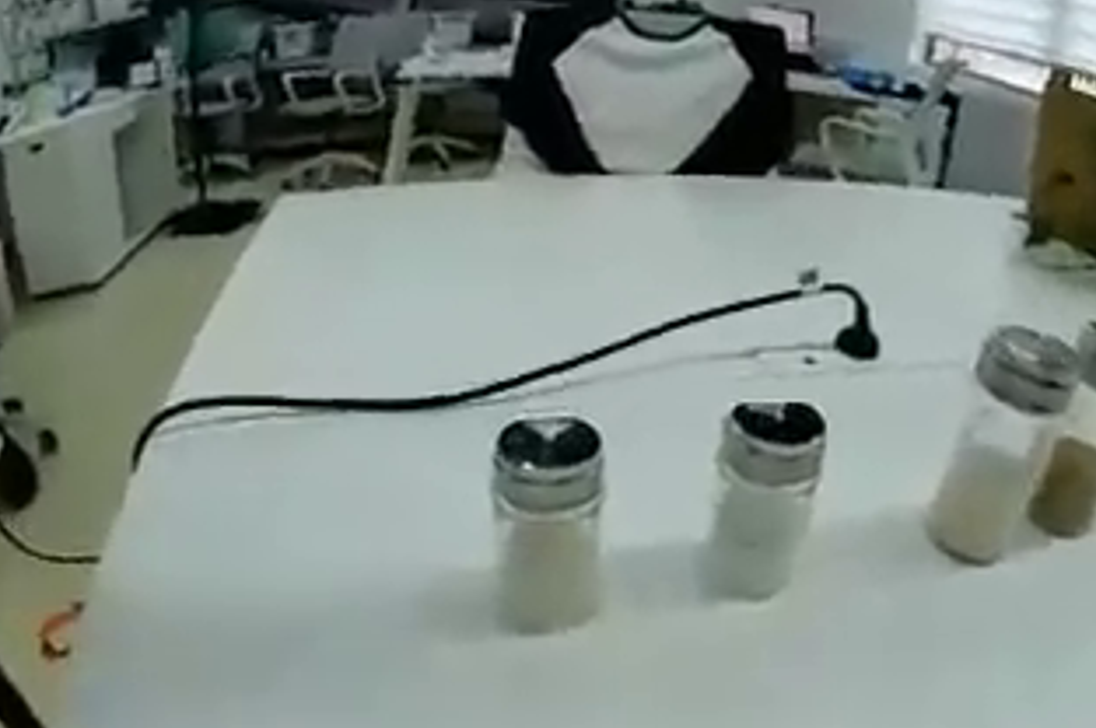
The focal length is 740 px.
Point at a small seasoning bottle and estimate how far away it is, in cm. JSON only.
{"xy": [548, 477], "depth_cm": 28.0}
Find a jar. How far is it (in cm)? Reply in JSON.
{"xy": [1027, 369], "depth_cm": 31.8}
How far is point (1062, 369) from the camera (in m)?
0.318
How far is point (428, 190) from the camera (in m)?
0.932
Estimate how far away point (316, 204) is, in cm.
86.8
